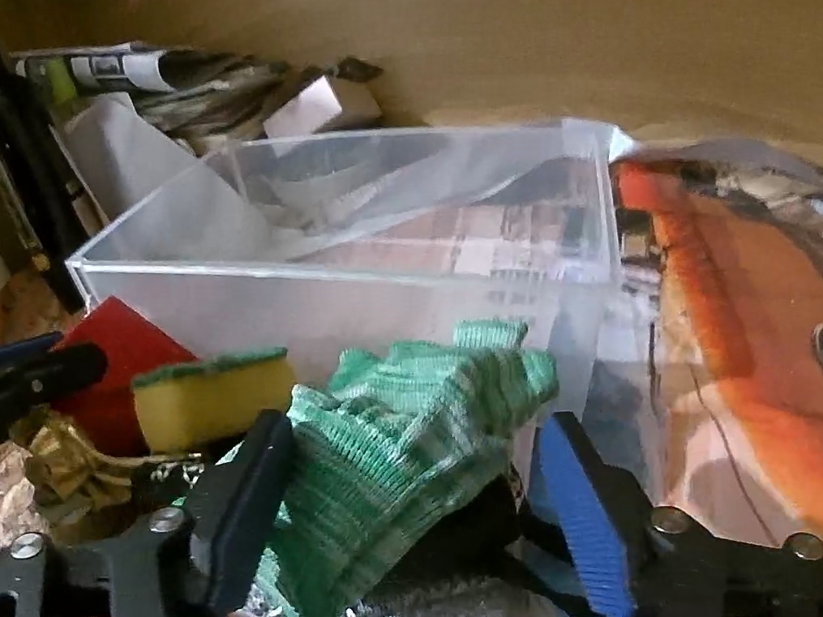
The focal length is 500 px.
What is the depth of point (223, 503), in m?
0.077
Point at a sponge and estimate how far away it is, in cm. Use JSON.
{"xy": [186, 404], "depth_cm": 15.8}
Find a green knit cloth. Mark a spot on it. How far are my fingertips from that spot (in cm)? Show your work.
Where the fingertips would meet: at (420, 437), depth ≈ 12.9 cm
Green knit cloth: at (403, 437), depth ≈ 10.6 cm
Forward = object depth − fingertip depth = 10.6 − 12.9 = -2.3 cm
Right of the fingertips ≈ -0.4 cm
Down from the fingertips ≈ -0.7 cm
Straight-line distance = √(forward² + right² + down²) = √((-2.3)² + (-0.4)² + (-0.7)²) = 2.4 cm
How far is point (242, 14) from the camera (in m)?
0.399
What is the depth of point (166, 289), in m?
0.205
